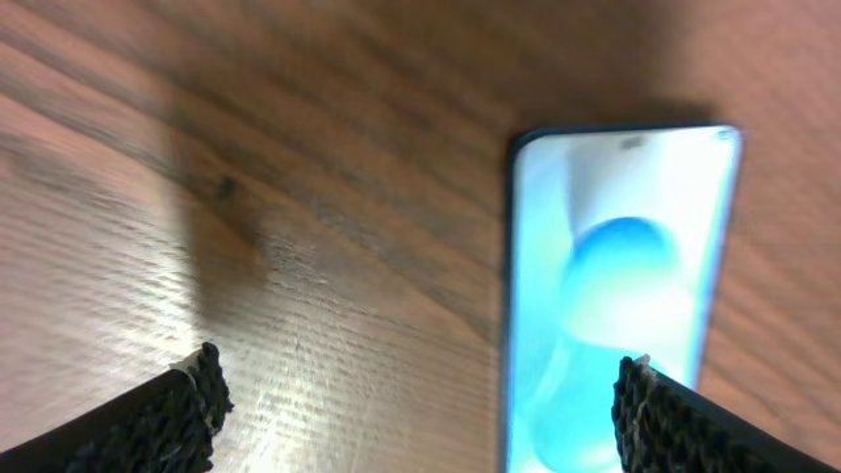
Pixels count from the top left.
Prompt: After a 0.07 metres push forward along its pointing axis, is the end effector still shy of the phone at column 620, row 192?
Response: No

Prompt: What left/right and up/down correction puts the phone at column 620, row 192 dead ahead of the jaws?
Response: Roughly 0.060 metres to the right and 0.028 metres up.

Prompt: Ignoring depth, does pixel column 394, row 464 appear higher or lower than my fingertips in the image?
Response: Pixel column 394, row 464 is lower in the image.

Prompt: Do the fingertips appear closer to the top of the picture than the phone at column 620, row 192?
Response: No.

